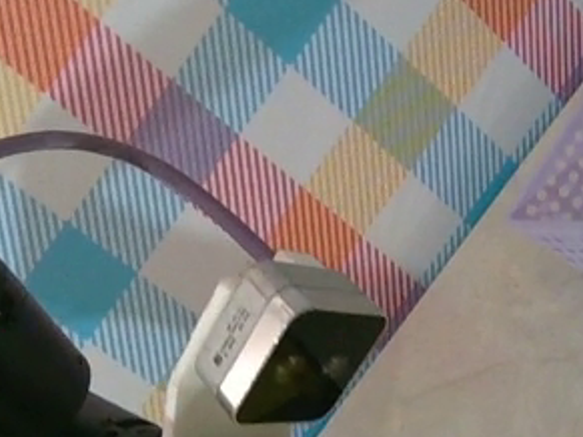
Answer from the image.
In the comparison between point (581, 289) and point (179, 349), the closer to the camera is point (581, 289).
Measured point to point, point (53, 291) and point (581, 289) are 49 cm apart.
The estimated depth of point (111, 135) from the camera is 78 cm.
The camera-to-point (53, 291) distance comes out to 77 cm.
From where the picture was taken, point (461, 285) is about 79 cm away.
